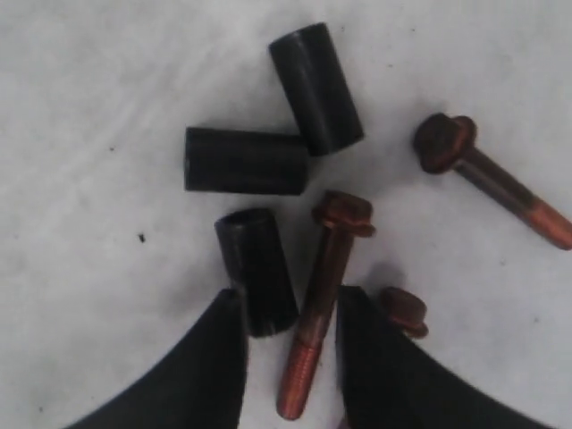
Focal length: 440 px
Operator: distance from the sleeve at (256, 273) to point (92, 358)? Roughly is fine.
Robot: Roughly 5cm.
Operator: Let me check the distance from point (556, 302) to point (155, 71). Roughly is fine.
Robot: Roughly 17cm.
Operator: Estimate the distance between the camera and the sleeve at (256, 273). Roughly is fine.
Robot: Roughly 13cm.
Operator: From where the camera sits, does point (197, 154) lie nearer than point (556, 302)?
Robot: Yes.
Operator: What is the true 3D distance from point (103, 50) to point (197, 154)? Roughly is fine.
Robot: Roughly 4cm.
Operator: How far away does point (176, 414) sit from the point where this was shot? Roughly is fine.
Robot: Roughly 6cm.
